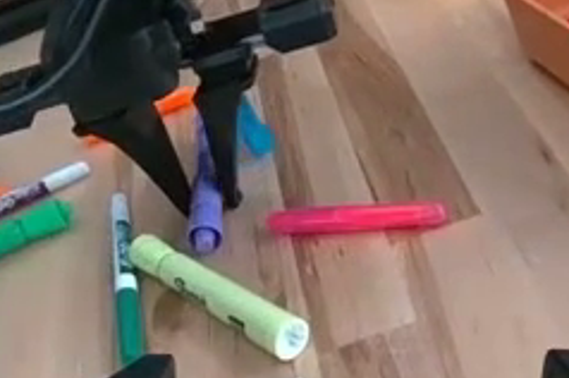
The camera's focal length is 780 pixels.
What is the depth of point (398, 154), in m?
0.408
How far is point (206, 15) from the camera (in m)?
0.631
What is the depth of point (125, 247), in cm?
40.7
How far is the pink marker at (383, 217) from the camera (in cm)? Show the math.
Actual span ≈ 8.8 cm
Edges: (268, 223), (447, 214)
Span in the image = √((447 - 268)² + (223 - 214)²) = 179 px
Distance = focal length × actual span / span in the image = 780 × 8.8 / 179 = 38.3 cm
